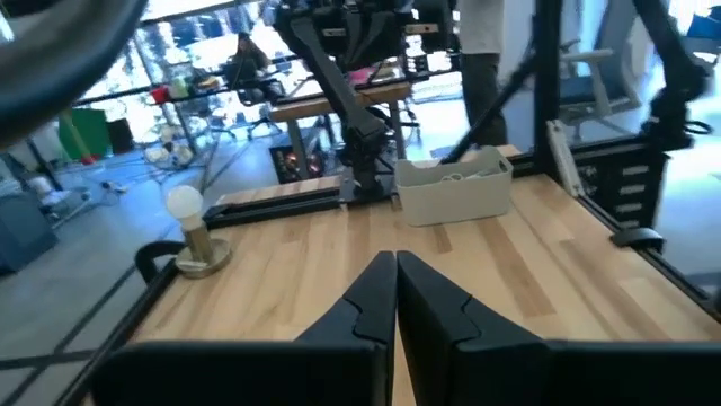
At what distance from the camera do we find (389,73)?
2.001 meters

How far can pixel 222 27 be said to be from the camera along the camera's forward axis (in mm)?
4127

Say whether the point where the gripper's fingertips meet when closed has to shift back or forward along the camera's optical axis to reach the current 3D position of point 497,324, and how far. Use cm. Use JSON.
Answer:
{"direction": "back", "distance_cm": 4.5}

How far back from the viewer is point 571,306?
16.94 inches

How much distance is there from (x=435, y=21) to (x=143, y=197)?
413.1cm

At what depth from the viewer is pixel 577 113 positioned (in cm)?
215.1

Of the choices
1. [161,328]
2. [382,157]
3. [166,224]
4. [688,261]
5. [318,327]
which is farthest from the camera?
[166,224]

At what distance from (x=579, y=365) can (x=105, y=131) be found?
561.8 centimetres

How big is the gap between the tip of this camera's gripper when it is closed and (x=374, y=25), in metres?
0.426

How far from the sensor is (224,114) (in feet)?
14.206

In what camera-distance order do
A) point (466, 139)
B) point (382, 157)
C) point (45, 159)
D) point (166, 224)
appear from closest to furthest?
1. point (466, 139)
2. point (382, 157)
3. point (166, 224)
4. point (45, 159)

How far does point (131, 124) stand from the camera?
452.0 cm

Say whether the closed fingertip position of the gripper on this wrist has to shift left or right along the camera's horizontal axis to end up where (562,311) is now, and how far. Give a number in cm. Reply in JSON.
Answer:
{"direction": "right", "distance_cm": 22.5}

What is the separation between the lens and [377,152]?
73.3 centimetres

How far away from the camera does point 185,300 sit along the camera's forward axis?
591 millimetres

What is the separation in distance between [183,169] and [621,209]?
4.387 metres

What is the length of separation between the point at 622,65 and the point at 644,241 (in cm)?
198.0

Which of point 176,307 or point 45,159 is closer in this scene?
point 176,307

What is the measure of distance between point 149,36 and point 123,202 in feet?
6.353

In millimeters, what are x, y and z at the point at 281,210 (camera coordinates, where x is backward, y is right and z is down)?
(-793, -178, 8)

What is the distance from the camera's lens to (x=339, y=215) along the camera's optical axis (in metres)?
0.751

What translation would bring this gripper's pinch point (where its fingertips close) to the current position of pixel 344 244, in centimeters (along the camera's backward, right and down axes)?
(-54.1, -4.4, 4.7)

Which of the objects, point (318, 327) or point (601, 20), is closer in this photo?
point (318, 327)

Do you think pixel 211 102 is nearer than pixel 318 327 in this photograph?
No

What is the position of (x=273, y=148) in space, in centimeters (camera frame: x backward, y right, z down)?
(-254.2, -62.5, -40.7)

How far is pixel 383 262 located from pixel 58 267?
3.560 meters

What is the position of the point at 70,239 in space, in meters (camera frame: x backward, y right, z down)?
(-3.201, -2.592, 0.290)
